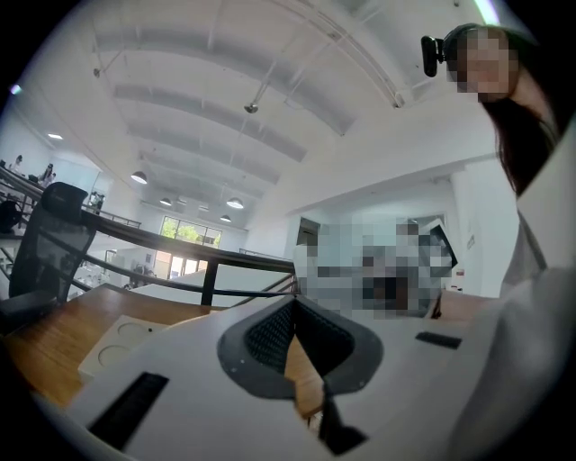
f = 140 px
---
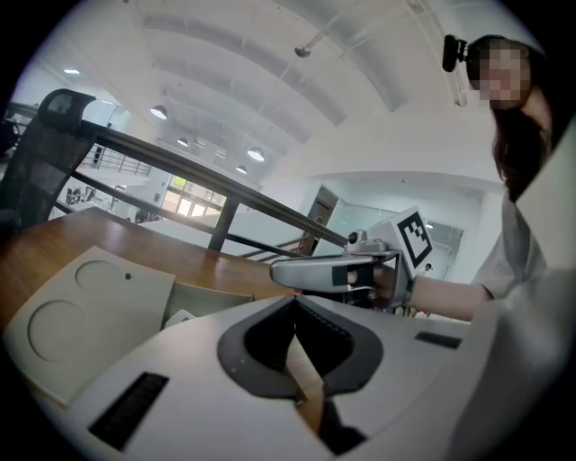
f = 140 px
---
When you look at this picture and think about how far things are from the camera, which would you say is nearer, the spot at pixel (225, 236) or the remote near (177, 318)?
remote near (177, 318)
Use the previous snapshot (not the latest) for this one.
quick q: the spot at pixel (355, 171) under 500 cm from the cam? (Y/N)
Y.
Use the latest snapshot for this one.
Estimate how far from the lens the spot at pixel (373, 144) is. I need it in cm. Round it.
188
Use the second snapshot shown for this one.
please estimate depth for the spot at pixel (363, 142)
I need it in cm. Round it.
206
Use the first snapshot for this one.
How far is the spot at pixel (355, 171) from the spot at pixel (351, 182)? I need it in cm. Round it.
19
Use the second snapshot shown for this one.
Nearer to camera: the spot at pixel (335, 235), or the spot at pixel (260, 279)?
spot at pixel (260, 279)
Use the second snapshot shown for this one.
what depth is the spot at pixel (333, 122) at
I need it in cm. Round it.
268
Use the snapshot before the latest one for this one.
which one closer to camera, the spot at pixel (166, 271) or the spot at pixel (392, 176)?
spot at pixel (392, 176)
